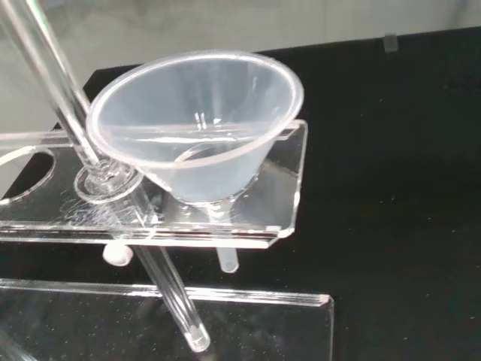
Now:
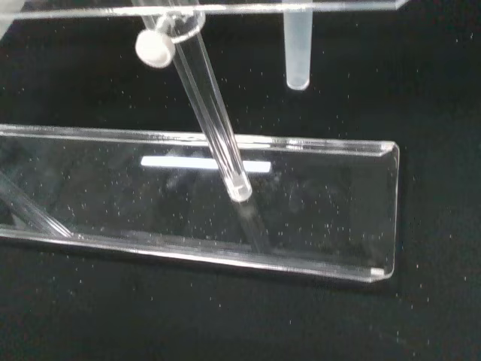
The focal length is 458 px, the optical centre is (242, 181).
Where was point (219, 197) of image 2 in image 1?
[182, 348]
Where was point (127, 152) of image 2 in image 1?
[104, 303]
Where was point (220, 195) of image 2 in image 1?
[183, 346]
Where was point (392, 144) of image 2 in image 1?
[328, 297]
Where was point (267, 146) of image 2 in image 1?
[224, 298]
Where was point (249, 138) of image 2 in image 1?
[208, 290]
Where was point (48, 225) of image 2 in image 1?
out of view
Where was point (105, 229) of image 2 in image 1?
out of view
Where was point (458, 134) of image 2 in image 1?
[382, 286]
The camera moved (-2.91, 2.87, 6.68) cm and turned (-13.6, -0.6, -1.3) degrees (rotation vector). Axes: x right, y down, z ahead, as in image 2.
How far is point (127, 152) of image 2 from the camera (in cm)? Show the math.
In image 1: (104, 303)
Lens distortion: small
Corrected for the turn = (104, 303) rotated by (13.6, 0.6, 1.3) degrees = (112, 188)
Parallax in y = 188 - 152 = 36 px
Pixels from centre = 188 - 181 = 7 px
Depth = (focal length * move down - pixels from centre * move ahead) / parallax = (458 * 2.87 - 7 * 6.68) / 36 = (1314.46 - 46.76) / 36 = 1267.7 / 36 = 35.2 cm
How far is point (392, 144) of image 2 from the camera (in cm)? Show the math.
In image 1: (328, 297)
Lens distortion: small
Corrected for the turn = (328, 297) rotated by (13.6, 0.6, 1.3) degrees = (329, 188)
Parallax in x = 329 - 392 = -63 px
Pixels from centre = 329 - 242 = 87 px
Depth = (focal length * move right - pixels from centre * move ahead) / parallax = (458 * (-2.91) - 87 * 6.68) / (-63) = (-1332.78 - 581.16) / (-63) = -1913.94 / (-63) = 30.4 cm
